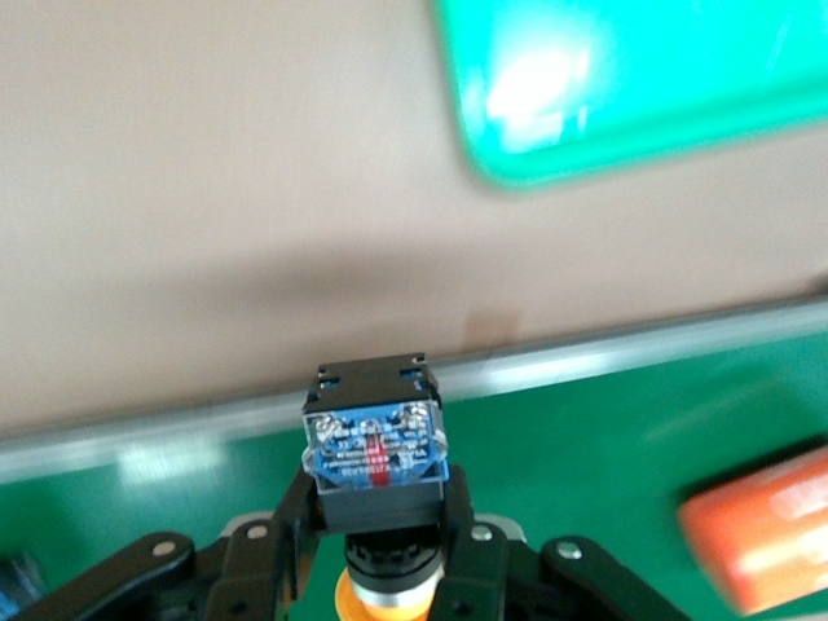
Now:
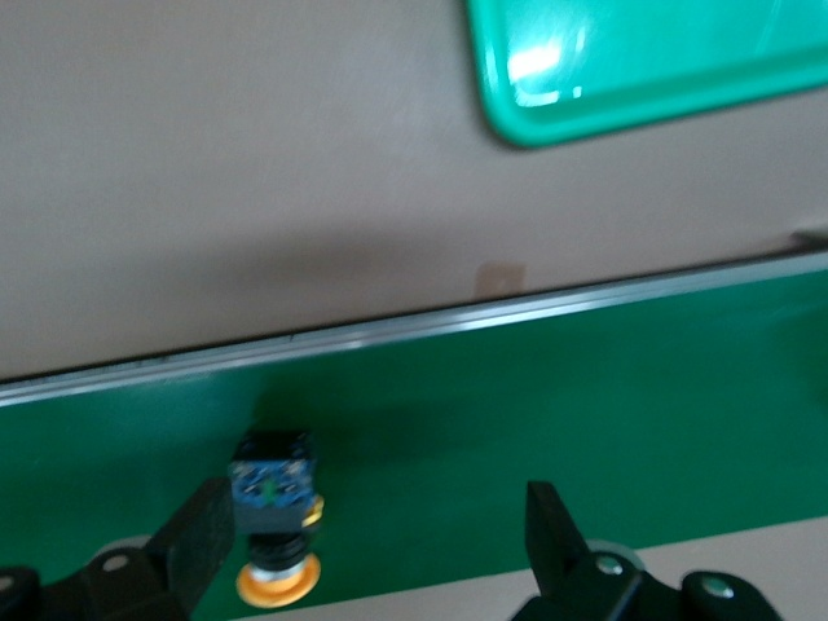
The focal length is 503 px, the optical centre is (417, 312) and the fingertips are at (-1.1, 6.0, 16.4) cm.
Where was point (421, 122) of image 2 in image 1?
[399, 167]
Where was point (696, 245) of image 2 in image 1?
[707, 288]
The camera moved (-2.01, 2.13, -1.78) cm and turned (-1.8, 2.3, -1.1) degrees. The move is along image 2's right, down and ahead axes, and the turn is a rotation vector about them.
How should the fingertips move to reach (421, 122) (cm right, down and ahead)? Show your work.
In image 1: (399, 167)
Lens distortion: small
Corrected for the turn = (399, 167) rotated by (1.8, -2.3, 1.1) degrees = (381, 149)
Disparity in x = 381 − 421 = -40 px
Pixels from centre = 381 − 417 = -36 px
Depth = (focal length × move right − pixels from centre × move ahead) / disparity = (503 × (-2.01) − (-36) × (-1.78)) / (-40) = (-1011.03 − 64.08) / (-40) = -1075.11 / (-40) = 26.9 cm
Right of the camera = (x − centre x) × depth / focal length = (421 − 417) × 26.9 / 503 = 0.2 cm
Down from the camera = (y − centre y) × depth / focal length = (122 − 312) × 26.9 / 503 = -10.2 cm
From the fingertips = (right, down, depth) − fingertips = (0.2, -10.2, 26.9) − (-1.1, 6.0, 16.4) = (1.3, -16.2, 10.5) cm
Is that point where the fingertips would close? no
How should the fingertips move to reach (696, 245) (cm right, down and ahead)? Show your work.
In image 1: (707, 288)
Lens distortion: small
Corrected for the turn = (707, 288) rotated by (1.8, -2.3, 1.1) degrees = (682, 278)
Disparity in y = 278 − 245 = 33 px
Pixels from centre = 278 − 312 = -34 px
Depth = (focal length × move down − pixels from centre × move ahead) / disparity = (503 × 2.13 − (-34) × (-1.78)) / 33 = (1071.39 − 60.52) / 33 = 1010.87 / 33 = 30.6 cm
Right of the camera ≈ 17.2 cm
Down from the camera ≈ -4.2 cm
From the fingertips = (right, down, depth) − fingertips = (17.2, -4.2, 30.6) − (-1.1, 6.0, 16.4) = (18.3, -10.2, 14.2) cm
Is that point where the fingertips would close? no
